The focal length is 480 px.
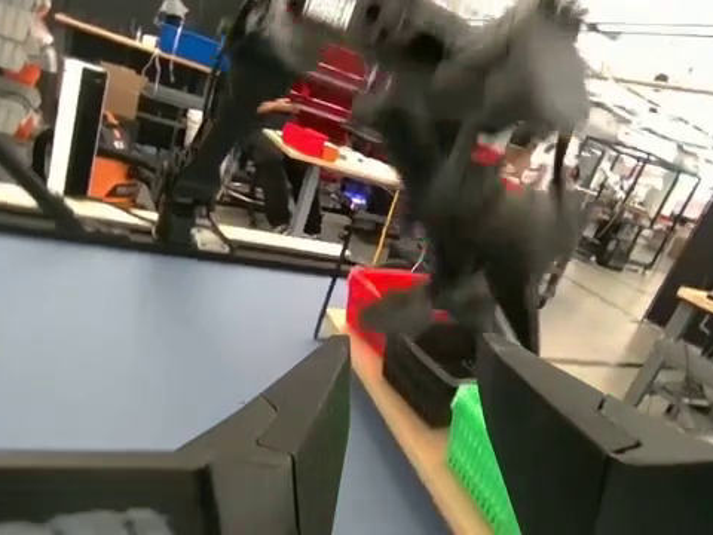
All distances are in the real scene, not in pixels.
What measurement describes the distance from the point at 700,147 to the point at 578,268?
152.6 cm

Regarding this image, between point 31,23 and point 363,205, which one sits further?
point 363,205

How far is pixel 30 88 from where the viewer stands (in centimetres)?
221.9

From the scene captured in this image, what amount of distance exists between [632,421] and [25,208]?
0.775m

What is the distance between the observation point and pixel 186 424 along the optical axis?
1.373 feet

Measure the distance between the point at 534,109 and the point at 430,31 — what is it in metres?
0.083

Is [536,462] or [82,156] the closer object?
[536,462]

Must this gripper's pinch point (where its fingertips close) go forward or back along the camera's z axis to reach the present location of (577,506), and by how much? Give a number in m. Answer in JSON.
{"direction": "back", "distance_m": 0.044}

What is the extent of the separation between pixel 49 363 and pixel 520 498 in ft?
1.524

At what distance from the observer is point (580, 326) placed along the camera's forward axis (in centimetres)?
381.3

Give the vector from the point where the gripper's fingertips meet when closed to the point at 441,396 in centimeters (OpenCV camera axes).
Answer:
(6.3, 9.5, 31.5)

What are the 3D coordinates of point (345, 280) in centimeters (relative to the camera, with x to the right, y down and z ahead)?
(-1.9, 2.2, 84.7)

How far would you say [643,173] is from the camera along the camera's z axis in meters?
4.554

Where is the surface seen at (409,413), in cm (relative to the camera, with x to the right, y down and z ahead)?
(5.1, 14.0, 45.7)

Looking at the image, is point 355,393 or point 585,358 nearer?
point 355,393

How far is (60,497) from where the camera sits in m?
0.035

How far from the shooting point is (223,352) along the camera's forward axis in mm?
534

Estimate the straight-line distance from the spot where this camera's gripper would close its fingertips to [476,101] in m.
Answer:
0.182

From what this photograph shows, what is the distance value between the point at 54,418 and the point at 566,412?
42.0cm

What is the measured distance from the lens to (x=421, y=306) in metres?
0.315

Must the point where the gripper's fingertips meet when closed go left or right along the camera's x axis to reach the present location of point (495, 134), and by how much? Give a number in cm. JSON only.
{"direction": "right", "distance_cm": 6.2}

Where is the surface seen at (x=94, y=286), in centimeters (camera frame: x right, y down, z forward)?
(-30.9, 2.2, 57.0)

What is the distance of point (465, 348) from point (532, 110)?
0.374 m

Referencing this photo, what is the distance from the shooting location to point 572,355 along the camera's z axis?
3145mm

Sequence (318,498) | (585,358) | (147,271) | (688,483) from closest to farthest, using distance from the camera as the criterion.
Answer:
(688,483) < (318,498) < (147,271) < (585,358)

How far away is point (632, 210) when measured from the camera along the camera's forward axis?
4.648 metres

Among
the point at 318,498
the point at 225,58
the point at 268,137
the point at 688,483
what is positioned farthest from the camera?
the point at 268,137
